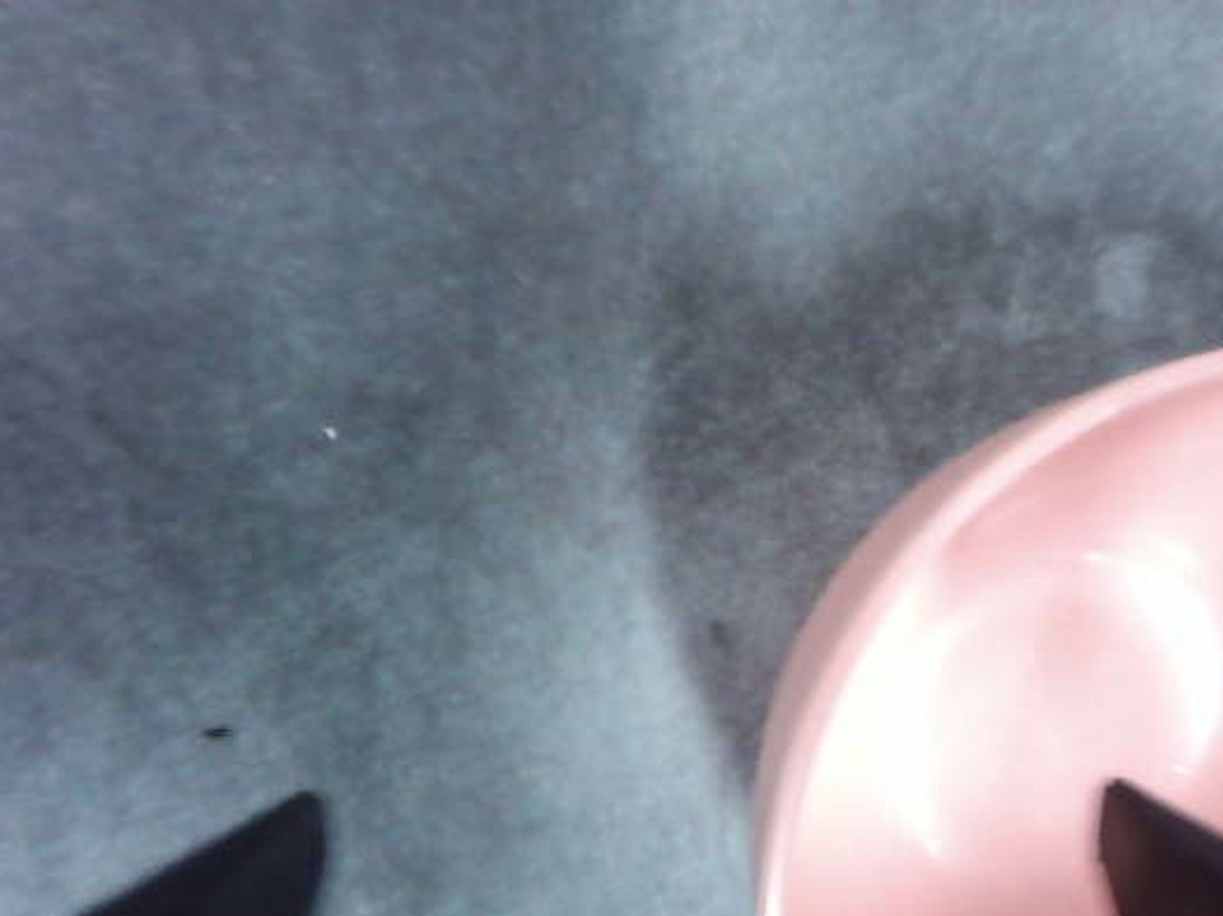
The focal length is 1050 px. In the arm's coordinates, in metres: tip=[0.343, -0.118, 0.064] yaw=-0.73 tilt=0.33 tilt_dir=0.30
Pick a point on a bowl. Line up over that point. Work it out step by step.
Bowl: pixel (1172, 588)
Where the gripper would land: (724, 814)
Error right in the image ≈ 0.081 m
Error up in the image ≈ 0.020 m
Image right, in the arm's axes = (cos(yaw), sin(yaw)) = (cos(-0.73), sin(-0.73)) = (0.745, -0.667)
Image up, in the arm's axes = (-sin(yaw), cos(yaw)) = (0.667, 0.745)
Move = error right * image right + error up * image up = 0.081 * (0.745, -0.667) + 0.020 * (0.667, 0.745) = (0.074, -0.039) m
Goal = tip + move = (0.343, -0.118) + (0.074, -0.039) = (0.417, -0.157) m
Length of the move = sqrt(0.074^2 + (-0.039)^2) = 0.084 m
Lined up to begin with (within 0.02 m)? 0.084 >= 0.02, so no
